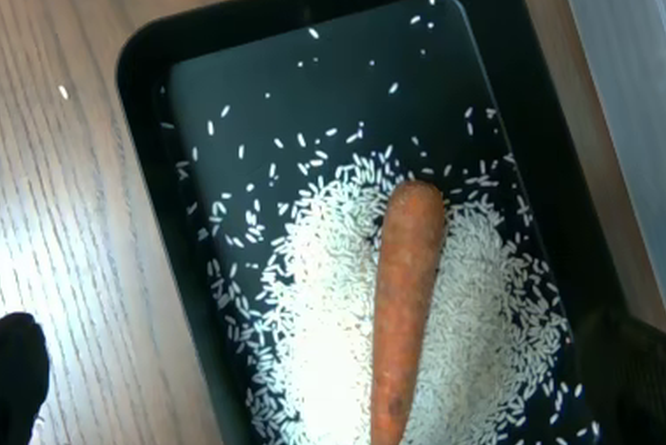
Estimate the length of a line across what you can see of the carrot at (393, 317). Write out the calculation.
Actual size ≈ 2.3 cm
Opposite edges: (375, 314), (425, 322)
Size in pixels = √((425 − 375)² + (322 − 314)²) = 51 px
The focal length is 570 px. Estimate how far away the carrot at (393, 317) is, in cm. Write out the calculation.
Distance from the camera = focal length × actual size / size in pixels = 570 × 2.3 / 51 = 25.7 cm
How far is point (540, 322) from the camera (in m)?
0.289
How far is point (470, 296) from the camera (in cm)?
28.4
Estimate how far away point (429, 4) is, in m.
0.296
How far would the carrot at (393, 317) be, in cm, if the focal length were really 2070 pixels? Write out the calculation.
Distance from the camera = focal length × actual size / size in pixels = 2070 × 2.3 / 51 = 93.4 cm
